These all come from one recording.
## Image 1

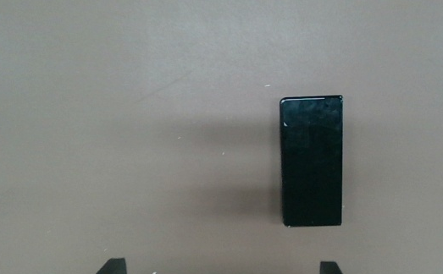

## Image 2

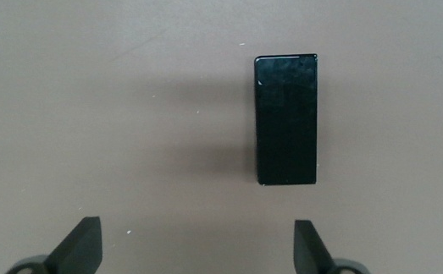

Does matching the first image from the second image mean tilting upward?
yes

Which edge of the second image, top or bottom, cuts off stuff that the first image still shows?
top

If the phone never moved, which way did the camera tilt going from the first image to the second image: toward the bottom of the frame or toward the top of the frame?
toward the bottom of the frame

